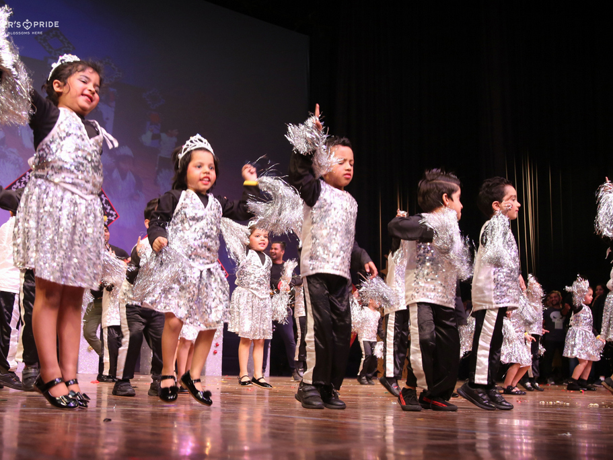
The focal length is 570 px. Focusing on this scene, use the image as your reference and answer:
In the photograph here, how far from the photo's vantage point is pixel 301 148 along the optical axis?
9.46 feet

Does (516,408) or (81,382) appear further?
(81,382)

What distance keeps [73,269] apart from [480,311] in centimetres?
232

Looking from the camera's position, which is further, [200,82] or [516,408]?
[200,82]

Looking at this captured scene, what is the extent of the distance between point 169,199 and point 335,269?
3.06 feet

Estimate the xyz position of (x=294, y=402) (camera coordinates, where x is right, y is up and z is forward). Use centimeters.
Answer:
(-7, -97, 325)

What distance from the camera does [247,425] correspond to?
5.96 feet

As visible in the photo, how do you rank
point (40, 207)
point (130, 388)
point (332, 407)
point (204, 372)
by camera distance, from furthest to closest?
point (204, 372), point (130, 388), point (332, 407), point (40, 207)

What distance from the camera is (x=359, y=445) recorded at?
144cm

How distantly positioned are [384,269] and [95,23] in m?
5.35

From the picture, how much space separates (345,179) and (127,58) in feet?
18.2

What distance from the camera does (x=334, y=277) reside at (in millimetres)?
2980

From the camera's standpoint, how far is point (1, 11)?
7.14ft

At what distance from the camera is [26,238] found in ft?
7.33

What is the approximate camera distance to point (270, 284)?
6.02 m

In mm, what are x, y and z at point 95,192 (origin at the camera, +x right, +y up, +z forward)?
(-879, 157, 2381)

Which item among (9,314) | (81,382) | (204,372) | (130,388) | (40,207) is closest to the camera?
(40,207)

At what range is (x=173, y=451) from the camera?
4.04 ft

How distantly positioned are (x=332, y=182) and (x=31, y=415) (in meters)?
1.91

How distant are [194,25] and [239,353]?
516 centimetres

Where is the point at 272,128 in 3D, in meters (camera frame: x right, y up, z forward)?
(-0.53, 1.60, 9.07)

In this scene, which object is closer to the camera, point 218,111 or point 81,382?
point 81,382

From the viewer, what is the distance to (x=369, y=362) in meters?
7.36
